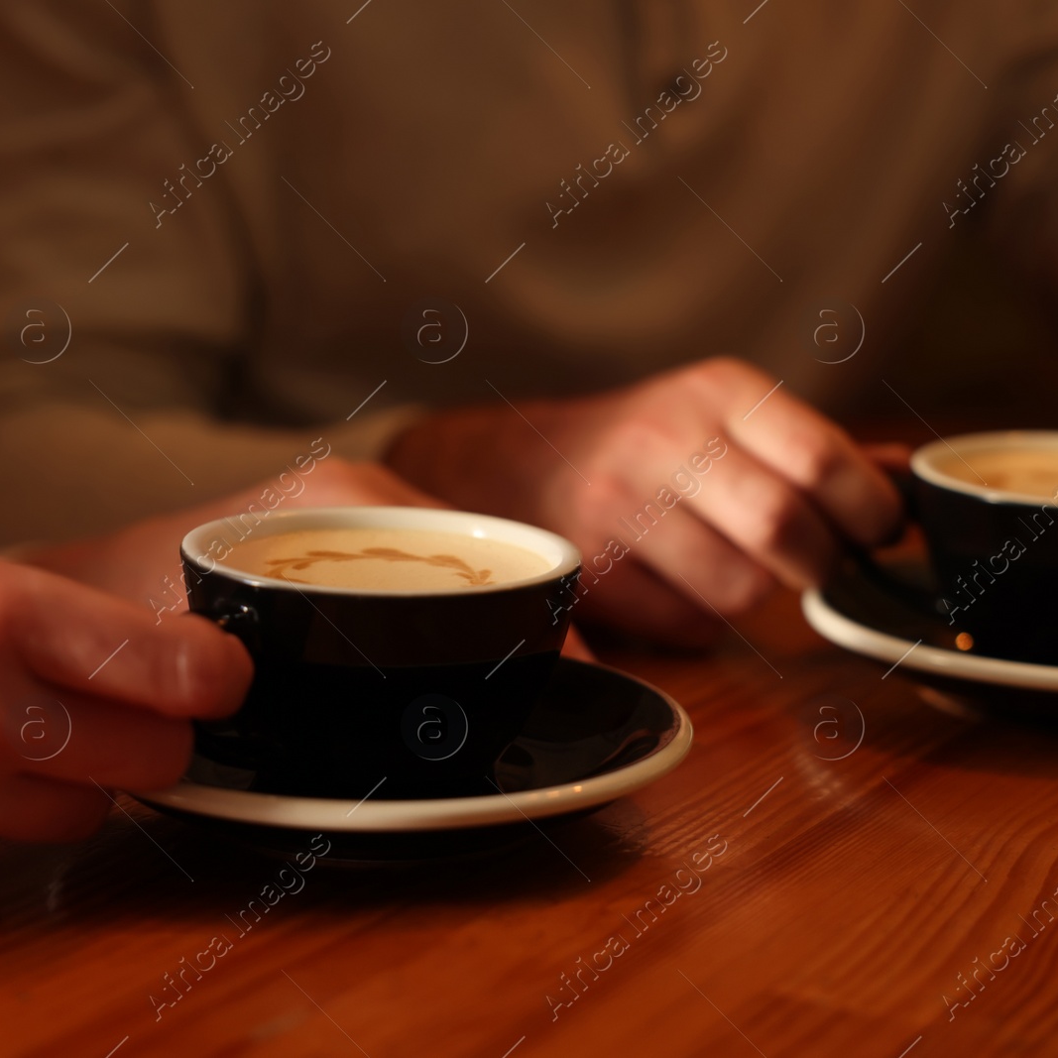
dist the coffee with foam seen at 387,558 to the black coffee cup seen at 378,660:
0.049 m
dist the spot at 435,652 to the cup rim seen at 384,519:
0.076 m
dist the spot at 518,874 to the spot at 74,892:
0.103 m
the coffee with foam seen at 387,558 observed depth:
0.530 m
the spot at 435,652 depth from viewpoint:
0.488 m
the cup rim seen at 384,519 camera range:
0.554 m
